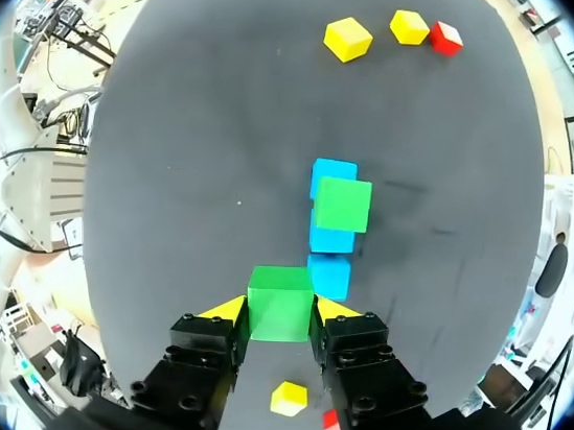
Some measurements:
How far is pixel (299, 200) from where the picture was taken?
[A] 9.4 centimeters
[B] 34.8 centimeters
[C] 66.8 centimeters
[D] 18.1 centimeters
[D]
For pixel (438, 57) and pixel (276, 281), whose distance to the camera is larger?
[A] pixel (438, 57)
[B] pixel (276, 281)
[A]
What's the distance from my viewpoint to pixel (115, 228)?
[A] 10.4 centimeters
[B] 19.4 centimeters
[B]
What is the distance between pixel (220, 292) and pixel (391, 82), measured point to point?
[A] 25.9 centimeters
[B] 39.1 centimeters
[A]
